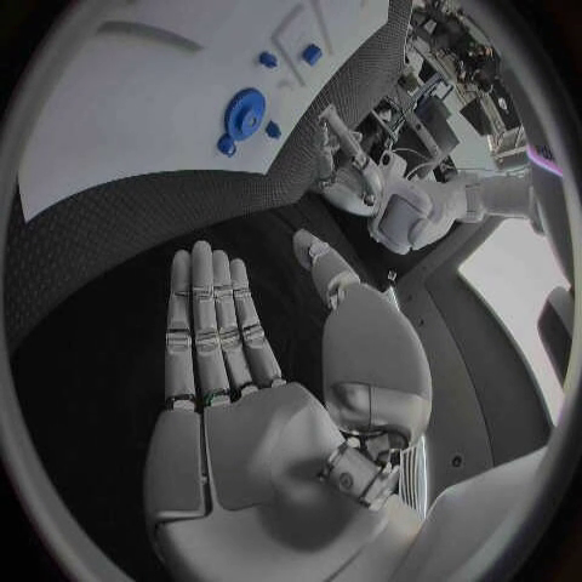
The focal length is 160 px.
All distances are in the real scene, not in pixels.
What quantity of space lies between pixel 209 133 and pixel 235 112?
1.56 inches

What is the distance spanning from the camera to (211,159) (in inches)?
7.52

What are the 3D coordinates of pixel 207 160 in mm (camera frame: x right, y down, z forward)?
(-109, -145, 188)

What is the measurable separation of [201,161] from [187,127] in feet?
0.172

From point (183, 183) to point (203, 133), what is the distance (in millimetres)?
64

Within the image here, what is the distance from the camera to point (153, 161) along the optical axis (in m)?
0.124

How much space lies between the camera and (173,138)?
125 millimetres

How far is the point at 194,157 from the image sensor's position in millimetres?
166

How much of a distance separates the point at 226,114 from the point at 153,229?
0.162 meters

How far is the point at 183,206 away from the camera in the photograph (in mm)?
215

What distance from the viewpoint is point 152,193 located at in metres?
0.151

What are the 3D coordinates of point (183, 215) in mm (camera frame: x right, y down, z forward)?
(-167, -97, 227)

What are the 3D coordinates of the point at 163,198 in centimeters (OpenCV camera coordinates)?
(-16.5, -9.9, 17.1)

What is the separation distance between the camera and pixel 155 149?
0.382 ft

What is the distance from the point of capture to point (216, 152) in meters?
0.188

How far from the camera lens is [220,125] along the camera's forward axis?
15.9cm
